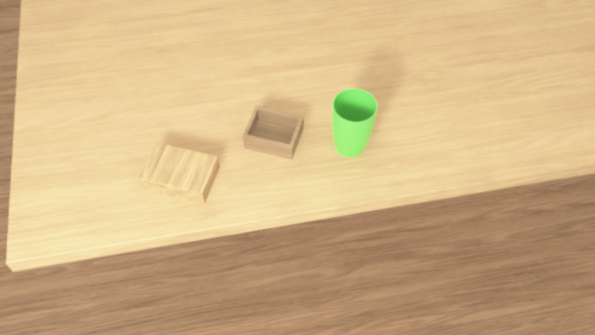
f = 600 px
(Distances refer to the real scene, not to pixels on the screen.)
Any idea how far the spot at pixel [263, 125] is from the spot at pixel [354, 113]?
About 15.5 cm
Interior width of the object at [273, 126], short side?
About 5.6 cm
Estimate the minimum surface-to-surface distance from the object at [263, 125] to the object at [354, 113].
About 5.3 cm
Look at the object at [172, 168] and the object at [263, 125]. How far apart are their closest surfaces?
About 5.4 cm
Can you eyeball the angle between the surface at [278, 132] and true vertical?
About 90 deg
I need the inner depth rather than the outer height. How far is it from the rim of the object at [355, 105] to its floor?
About 9.7 cm
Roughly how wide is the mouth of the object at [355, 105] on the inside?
About 6.6 cm
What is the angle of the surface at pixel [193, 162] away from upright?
About 90 deg
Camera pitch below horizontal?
About 54 deg
